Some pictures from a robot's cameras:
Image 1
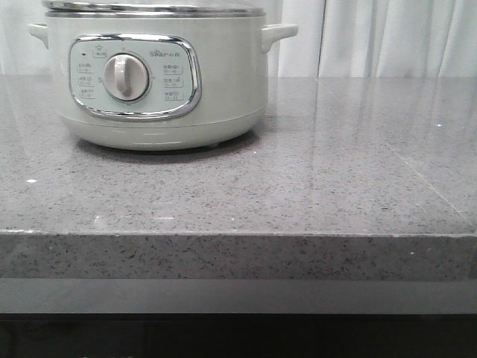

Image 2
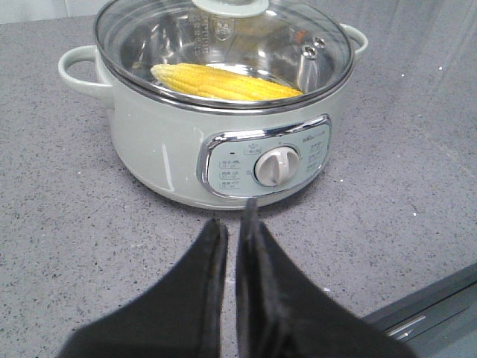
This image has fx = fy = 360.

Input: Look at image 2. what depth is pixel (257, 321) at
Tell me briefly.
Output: Somewhere near 8 centimeters.
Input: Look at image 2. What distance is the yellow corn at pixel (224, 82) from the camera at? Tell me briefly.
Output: It's 37 centimeters away.
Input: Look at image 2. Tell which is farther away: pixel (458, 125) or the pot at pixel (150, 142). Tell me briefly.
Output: Pixel (458, 125) is deeper.
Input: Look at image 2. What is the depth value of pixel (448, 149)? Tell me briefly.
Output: 46 centimeters from the camera.
